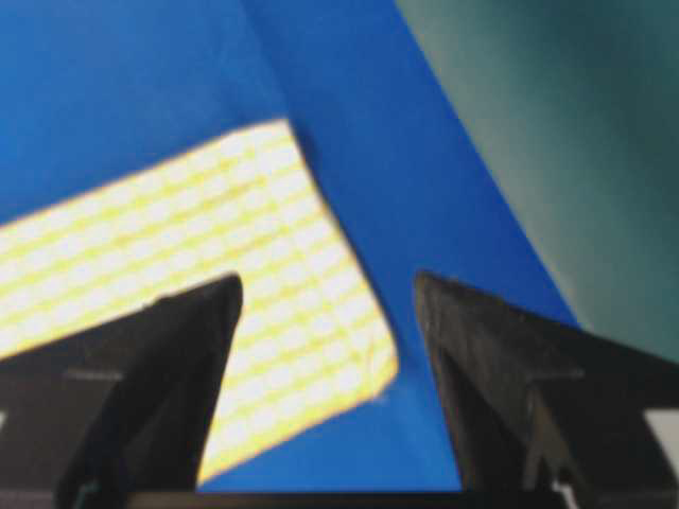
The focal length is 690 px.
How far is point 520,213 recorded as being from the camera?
334mm

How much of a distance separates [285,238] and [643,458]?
25.6 centimetres

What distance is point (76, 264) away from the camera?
1.016 feet

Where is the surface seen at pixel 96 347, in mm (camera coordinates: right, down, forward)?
(-34, 12, 97)

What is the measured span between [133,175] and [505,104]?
0.620ft

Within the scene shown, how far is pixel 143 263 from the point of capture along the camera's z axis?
0.312 m

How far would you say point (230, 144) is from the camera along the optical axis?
1.091 feet

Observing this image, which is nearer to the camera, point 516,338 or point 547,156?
point 516,338

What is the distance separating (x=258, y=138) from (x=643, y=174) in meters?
0.192

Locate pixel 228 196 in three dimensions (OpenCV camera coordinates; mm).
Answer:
(-50, -32, 325)

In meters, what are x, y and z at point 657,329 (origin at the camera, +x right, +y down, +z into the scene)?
(0.149, 0.030, 0.320)

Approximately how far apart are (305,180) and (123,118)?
3.74 inches

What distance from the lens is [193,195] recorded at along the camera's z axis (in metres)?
0.324

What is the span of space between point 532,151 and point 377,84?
0.085 metres

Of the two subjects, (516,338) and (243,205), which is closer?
(516,338)

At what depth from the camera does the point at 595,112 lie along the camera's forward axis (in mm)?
350

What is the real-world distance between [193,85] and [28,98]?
0.081 meters

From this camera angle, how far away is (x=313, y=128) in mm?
343

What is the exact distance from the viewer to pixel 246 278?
0.313 m

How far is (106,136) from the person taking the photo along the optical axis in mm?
334

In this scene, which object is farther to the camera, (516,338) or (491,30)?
(491,30)
